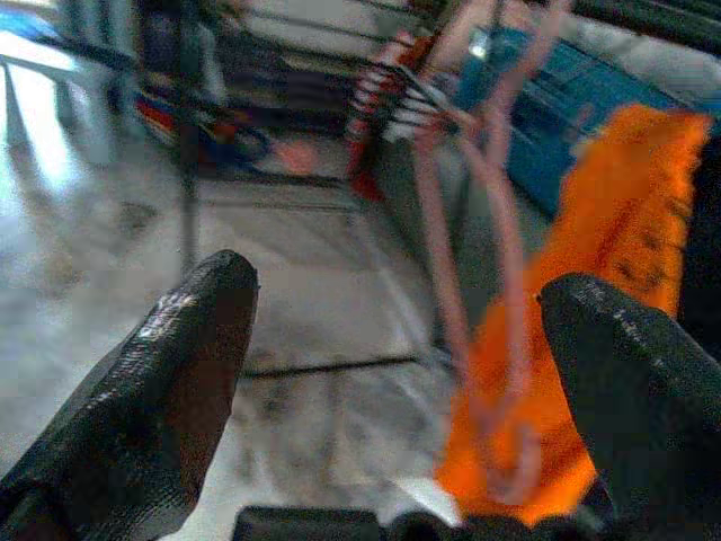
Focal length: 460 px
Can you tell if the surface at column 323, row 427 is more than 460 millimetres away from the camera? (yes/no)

Yes.

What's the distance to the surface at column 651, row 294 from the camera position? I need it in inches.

Roughly 12.7 inches from the viewpoint.

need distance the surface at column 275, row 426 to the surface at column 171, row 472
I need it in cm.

Roughly 86.9 centimetres in a straight line.

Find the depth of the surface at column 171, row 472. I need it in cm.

Close to 6.4 centimetres.

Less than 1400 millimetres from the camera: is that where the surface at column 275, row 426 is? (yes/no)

Yes.

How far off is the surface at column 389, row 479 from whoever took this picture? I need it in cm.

Looks like 85.9 centimetres.

